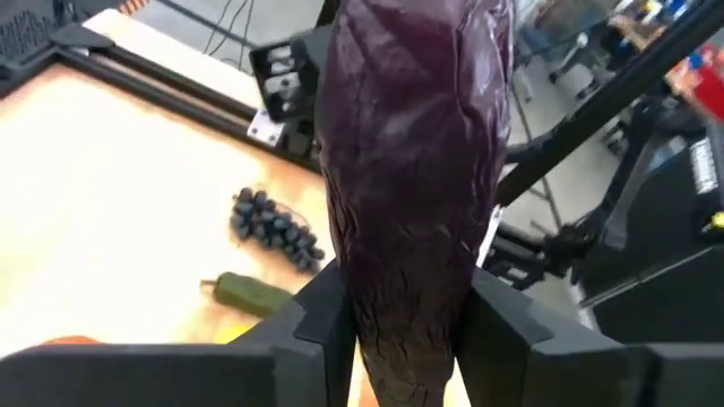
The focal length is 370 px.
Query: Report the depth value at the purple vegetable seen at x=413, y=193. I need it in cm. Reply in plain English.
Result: The z-distance from the camera to the purple vegetable seen at x=413, y=193 is 6.8 cm.
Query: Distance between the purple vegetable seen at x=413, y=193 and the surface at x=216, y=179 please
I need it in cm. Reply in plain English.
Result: The surface at x=216, y=179 lies at a distance from the purple vegetable seen at x=413, y=193 of about 52.8 cm.
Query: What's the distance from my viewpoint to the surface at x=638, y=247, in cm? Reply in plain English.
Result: The scene depth at the surface at x=638, y=247 is 207.6 cm.
